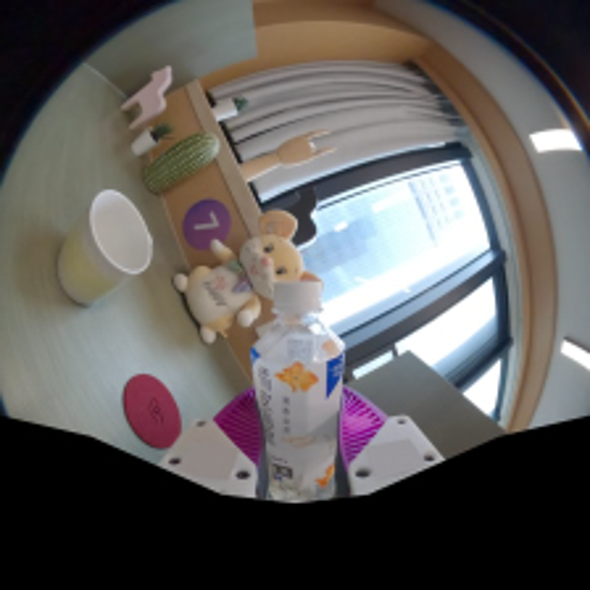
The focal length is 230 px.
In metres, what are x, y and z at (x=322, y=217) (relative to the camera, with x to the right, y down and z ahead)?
(0.132, -0.379, 1.090)

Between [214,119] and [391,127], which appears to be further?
[391,127]

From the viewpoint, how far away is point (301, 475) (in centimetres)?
11.1

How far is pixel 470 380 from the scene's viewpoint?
54.79 inches

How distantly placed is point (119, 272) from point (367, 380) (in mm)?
520

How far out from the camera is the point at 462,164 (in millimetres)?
1062

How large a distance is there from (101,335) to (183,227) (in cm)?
34.6

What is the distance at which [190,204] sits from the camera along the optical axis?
44.4 centimetres

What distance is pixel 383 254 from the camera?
1154 mm

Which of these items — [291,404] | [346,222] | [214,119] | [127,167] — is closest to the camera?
[291,404]

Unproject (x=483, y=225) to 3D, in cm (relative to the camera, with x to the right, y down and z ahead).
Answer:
(135.5, -49.9, 117.6)

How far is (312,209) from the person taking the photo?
0.527m

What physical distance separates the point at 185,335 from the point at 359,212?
3.386ft

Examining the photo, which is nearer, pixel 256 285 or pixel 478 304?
pixel 256 285

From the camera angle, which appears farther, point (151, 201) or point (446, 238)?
point (446, 238)

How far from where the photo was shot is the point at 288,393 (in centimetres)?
10.1

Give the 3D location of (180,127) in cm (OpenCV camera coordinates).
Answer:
(-29.4, -42.4, 41.0)

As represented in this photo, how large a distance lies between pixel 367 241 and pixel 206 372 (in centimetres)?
102.2

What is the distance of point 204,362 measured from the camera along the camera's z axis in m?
0.360

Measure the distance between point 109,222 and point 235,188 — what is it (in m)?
0.326

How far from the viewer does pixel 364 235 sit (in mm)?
1126

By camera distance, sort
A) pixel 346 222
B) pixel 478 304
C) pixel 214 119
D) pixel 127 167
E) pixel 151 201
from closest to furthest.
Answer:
1. pixel 127 167
2. pixel 151 201
3. pixel 214 119
4. pixel 346 222
5. pixel 478 304

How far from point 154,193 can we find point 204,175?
0.121m
